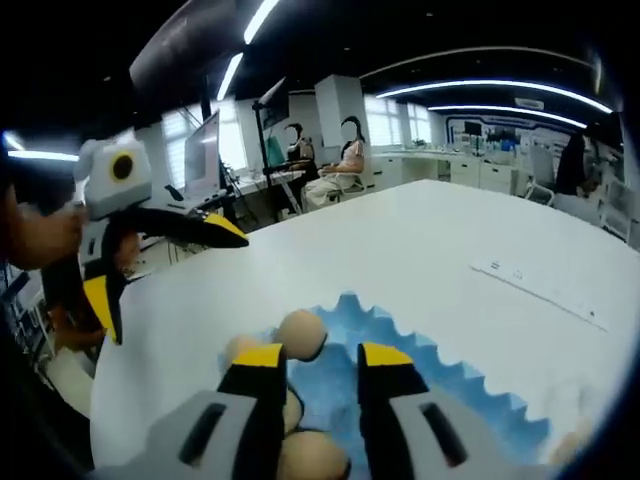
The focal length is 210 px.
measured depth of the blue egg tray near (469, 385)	0.092 m
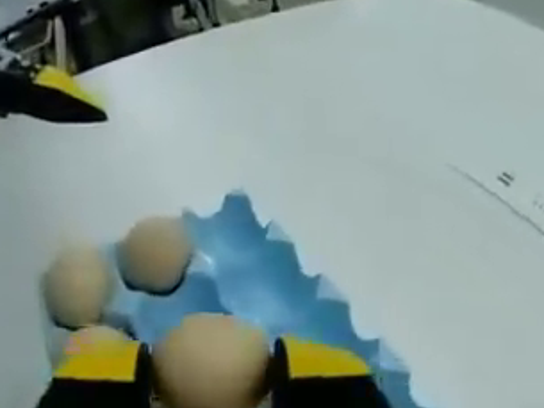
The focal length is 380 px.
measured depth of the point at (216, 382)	0.095 m
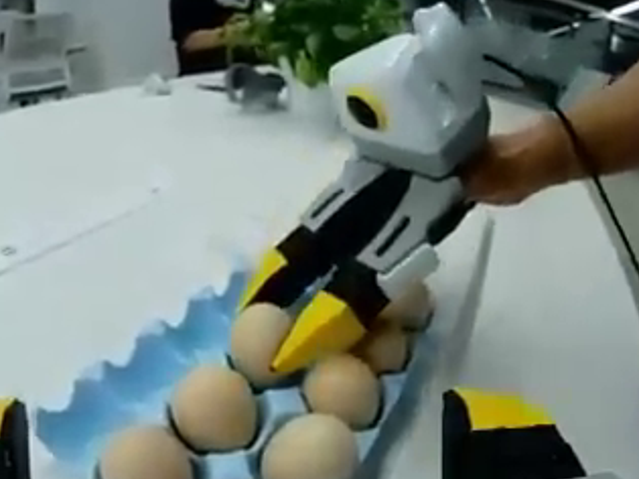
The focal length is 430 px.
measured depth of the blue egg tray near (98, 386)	0.197 m
